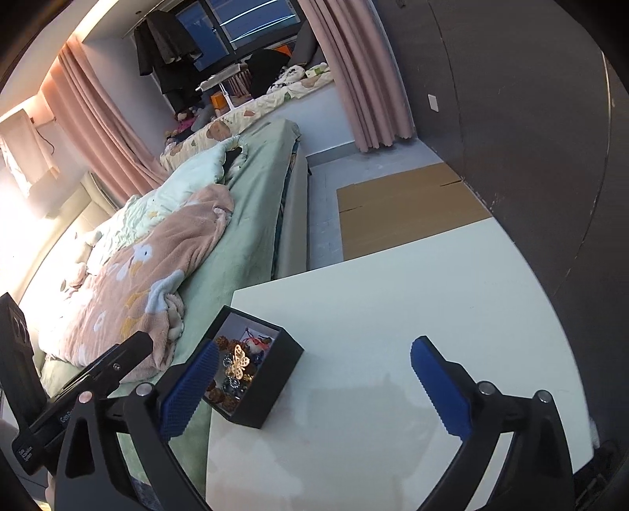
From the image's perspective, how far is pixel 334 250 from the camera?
1.063 meters

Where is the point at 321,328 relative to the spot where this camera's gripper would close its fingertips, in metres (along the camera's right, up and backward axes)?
(0.008, -0.039, -0.172)

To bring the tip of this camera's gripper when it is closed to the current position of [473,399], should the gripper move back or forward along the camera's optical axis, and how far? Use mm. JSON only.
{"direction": "back", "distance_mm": 70}

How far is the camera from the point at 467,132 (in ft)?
2.529

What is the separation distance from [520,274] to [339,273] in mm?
256

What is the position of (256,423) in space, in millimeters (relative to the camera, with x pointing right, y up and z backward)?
(-65, -173, -227)

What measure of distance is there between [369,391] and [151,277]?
0.470m

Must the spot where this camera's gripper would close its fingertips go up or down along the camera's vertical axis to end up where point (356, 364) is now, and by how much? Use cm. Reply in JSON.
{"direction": "down", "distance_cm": 7.0}

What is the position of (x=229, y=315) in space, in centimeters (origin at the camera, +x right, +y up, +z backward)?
(-11.4, -6.2, -31.1)

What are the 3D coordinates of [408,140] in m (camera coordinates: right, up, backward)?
(0.701, 0.959, -1.516)

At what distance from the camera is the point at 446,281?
0.885 feet

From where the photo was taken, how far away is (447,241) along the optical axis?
0.304m

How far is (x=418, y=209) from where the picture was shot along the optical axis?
40.27 inches

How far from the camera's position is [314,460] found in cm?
19.4

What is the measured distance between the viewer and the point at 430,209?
3.255 feet

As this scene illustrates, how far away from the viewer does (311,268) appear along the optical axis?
3.435ft

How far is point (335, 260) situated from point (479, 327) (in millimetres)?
816

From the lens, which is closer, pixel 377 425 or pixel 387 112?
pixel 377 425

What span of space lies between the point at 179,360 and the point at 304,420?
260mm

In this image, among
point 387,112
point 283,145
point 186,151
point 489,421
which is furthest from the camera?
point 186,151

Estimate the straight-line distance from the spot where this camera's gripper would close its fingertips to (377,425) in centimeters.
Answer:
15.2

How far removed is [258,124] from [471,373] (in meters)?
1.794

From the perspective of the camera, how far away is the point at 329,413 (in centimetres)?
22.6

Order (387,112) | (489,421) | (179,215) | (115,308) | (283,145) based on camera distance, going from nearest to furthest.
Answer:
(489,421), (115,308), (179,215), (283,145), (387,112)

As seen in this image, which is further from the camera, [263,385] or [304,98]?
[304,98]

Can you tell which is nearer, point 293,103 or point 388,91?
point 388,91

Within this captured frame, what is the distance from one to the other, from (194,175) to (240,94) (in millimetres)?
1682
